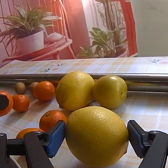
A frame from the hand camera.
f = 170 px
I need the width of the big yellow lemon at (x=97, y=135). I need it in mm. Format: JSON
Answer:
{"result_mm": 47}
